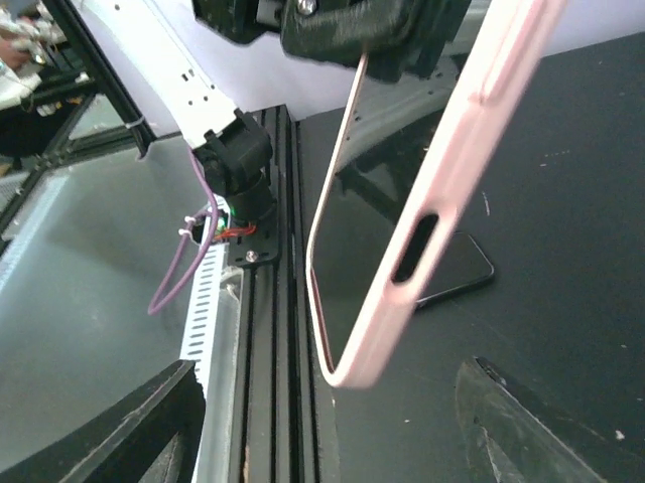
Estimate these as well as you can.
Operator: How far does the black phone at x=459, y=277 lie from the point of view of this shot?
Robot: 41.8cm
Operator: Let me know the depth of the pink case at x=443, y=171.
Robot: 7.5cm
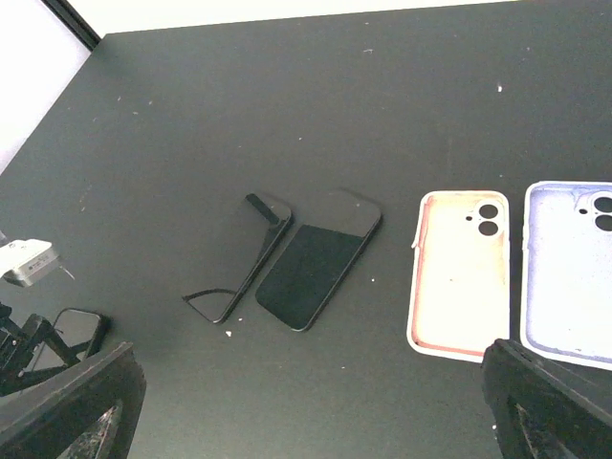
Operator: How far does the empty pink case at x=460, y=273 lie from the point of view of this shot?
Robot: 32.4cm
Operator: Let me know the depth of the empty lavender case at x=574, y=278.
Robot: 29.1cm
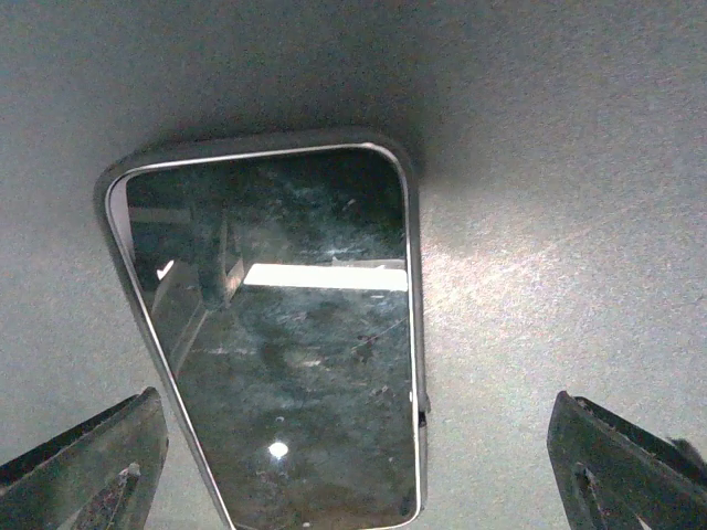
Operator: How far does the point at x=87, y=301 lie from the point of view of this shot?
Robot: 12.6cm
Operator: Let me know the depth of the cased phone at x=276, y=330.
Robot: 11.8cm
